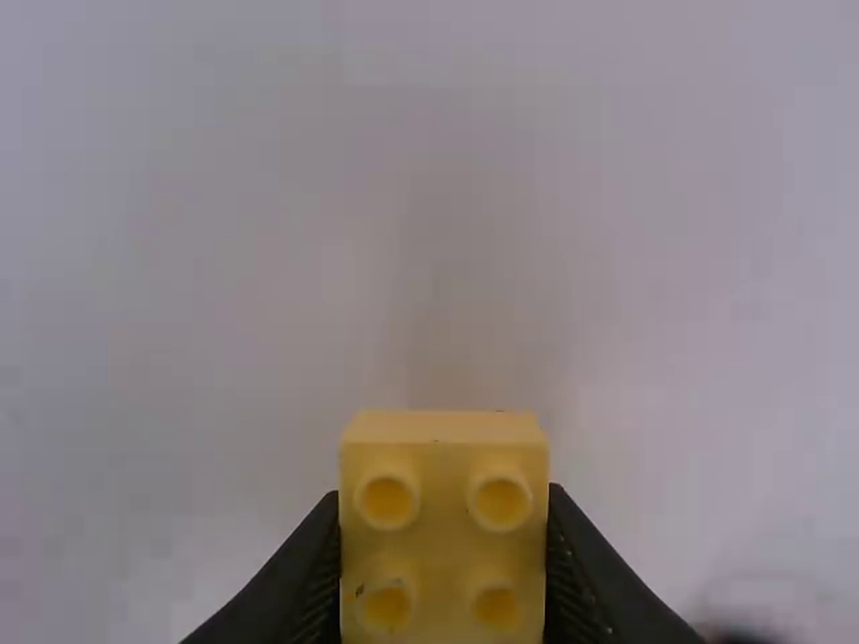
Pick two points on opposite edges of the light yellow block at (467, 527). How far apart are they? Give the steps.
Real span ≈ 3.1 cm
Edges: (341, 527), (545, 527)
Span in the image = 545 - 341 = 204 px
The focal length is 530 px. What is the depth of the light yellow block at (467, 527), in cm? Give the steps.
Depth = focal length * real span / span in the image = 530 * 3.1 / 204 = 8.1 cm
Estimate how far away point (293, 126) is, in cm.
10.7
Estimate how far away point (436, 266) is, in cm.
11.3
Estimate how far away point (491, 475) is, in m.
0.077
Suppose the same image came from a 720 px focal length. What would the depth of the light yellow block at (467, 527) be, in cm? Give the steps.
Depth = focal length * real span / span in the image = 720 * 3.1 / 204 = 10.9 cm
